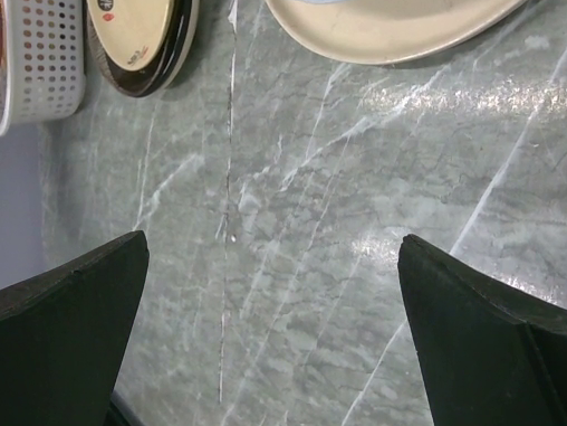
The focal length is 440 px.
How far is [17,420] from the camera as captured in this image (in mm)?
82

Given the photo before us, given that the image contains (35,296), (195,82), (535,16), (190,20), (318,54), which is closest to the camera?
(35,296)

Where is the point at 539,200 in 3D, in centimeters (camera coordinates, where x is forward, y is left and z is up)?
(17.7, -10.4, 0.5)

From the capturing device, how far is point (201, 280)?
373mm

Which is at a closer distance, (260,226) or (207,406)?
(260,226)

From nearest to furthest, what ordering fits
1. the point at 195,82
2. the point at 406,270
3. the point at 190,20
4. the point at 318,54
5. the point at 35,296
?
the point at 35,296 < the point at 406,270 < the point at 318,54 < the point at 190,20 < the point at 195,82

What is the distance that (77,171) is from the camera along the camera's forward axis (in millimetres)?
564

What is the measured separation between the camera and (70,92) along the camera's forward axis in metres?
0.495

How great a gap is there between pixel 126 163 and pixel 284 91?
0.246 meters

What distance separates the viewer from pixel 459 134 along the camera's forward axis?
0.197 metres

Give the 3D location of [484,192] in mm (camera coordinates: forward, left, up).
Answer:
(192, -89, 9)

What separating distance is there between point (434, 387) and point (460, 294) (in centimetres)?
3.3

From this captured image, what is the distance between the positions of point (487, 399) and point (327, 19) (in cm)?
20.4

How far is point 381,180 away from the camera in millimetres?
231

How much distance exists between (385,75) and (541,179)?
0.294ft

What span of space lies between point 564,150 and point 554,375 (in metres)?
0.136

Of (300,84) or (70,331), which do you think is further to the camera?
(300,84)

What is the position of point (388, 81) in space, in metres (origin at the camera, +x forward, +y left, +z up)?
(0.220, -0.054, 0.067)

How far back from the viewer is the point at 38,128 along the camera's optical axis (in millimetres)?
676

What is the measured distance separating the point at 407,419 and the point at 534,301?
0.176m

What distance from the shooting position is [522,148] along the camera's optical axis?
178 millimetres

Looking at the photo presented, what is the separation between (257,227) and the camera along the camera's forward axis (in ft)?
1.020

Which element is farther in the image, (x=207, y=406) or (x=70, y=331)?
(x=207, y=406)
